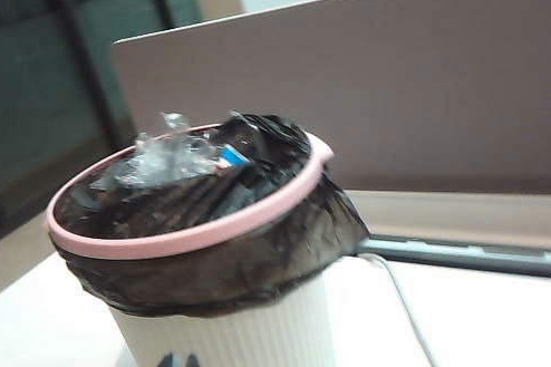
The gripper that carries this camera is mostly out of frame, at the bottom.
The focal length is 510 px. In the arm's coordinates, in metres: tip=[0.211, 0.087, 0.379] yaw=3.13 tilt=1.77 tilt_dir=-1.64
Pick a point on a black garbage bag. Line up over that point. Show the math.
Black garbage bag: at (243, 272)
Where the gripper would land: below the image
Gap right in the image ≈ -0.020 m
Gap up in the image ≈ 0.249 m
Image right, in the arm's axes = (cos(yaw), sin(yaw)) = (cos(3.13), sin(3.13)) = (-1.000, 0.012)
Image up, in the arm's axes = (-sin(yaw), cos(yaw)) = (-0.012, -1.000)
Move = gap right × image right + gap up × image up = -0.020 × (-1.000, 0.012) + 0.249 × (-0.012, -1.000) = (0.017, -0.249) m
Target = tip + move = (0.211, 0.087) + (0.017, -0.249) = (0.228, -0.162) m
Distance to move = √(0.017² + (-0.249)²) = 0.250 m
Lined up to begin with (within 0.02 m)? 0.250 ≥ 0.02, so no
